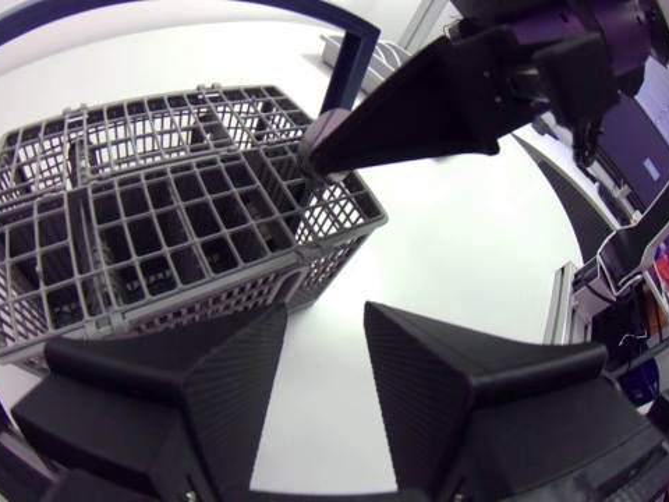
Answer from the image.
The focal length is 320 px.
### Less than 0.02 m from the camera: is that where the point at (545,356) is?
no

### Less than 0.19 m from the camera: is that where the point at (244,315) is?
yes

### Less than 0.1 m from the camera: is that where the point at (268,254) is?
no

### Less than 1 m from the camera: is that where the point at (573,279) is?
yes

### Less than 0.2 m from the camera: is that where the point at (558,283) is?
no

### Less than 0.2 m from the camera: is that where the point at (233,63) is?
no

